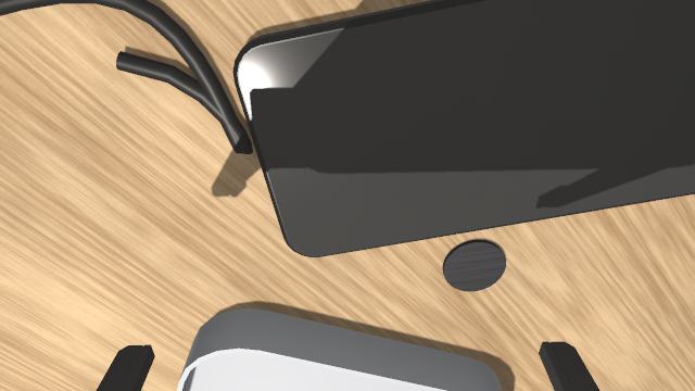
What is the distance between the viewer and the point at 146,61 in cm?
13.0

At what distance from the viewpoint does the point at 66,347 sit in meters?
0.192

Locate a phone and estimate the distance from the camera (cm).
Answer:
(469,116), 13.7 cm

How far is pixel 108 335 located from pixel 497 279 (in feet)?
0.530

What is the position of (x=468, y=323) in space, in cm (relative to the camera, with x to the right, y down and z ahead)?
(5.1, 5.4, 19.0)

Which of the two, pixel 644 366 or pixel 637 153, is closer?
pixel 637 153

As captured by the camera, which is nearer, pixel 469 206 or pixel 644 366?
pixel 469 206

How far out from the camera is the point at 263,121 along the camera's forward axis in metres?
0.136

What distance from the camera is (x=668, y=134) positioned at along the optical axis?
14.1 centimetres

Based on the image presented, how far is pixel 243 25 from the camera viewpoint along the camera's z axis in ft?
0.427

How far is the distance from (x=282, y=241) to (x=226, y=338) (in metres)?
0.043

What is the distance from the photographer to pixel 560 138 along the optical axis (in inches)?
5.55

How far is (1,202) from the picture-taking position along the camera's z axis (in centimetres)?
15.7

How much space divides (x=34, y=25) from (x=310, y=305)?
131 mm

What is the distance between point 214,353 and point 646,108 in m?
0.166

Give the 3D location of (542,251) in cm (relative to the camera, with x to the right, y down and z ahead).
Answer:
(7.5, 2.1, 17.3)

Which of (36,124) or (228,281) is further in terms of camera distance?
(228,281)

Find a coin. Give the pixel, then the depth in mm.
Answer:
[474,265], 173 mm

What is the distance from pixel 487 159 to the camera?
14.4 cm
